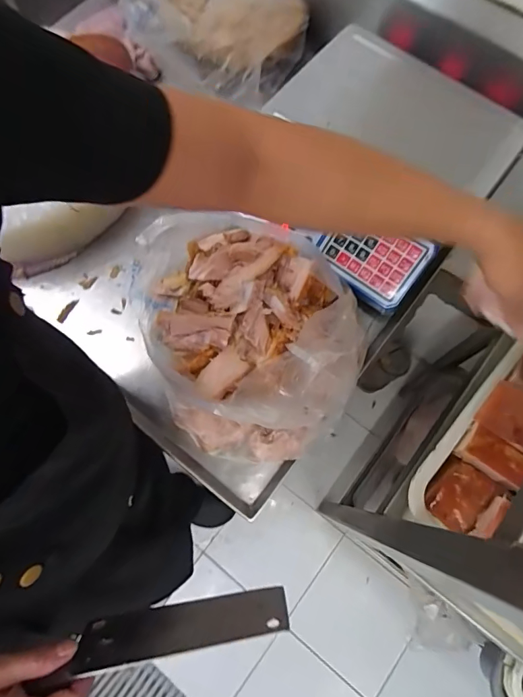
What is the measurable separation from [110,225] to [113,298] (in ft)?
0.367

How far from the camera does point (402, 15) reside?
63.4cm

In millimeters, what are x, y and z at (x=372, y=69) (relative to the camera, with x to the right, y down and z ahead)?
(163, -410, 625)

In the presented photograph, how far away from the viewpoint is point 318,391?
443 millimetres

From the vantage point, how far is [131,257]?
2.054ft

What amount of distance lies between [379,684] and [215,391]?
1.214 meters

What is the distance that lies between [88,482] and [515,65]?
28.74 inches

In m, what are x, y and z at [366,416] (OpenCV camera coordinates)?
(0.353, 0.229, 1.426)

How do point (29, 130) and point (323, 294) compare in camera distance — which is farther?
point (323, 294)

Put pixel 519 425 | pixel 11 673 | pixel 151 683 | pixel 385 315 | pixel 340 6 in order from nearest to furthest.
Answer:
pixel 11 673 → pixel 519 425 → pixel 385 315 → pixel 340 6 → pixel 151 683

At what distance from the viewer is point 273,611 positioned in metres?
0.383

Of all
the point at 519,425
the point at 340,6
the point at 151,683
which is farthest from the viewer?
the point at 151,683

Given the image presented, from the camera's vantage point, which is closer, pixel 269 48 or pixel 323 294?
pixel 323 294

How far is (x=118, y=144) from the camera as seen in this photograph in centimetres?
32.1

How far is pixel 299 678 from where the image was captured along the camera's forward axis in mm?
1205

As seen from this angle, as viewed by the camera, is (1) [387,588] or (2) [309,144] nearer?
(2) [309,144]

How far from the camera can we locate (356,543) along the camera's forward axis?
1327 mm

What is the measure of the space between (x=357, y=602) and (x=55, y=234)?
1256mm

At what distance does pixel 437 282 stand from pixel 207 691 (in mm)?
1283

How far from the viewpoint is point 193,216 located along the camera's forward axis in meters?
0.566

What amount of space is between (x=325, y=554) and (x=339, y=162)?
119.1 centimetres

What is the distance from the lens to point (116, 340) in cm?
58.9

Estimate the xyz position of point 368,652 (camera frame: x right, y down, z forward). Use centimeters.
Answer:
(30.4, 86.5, 121.0)
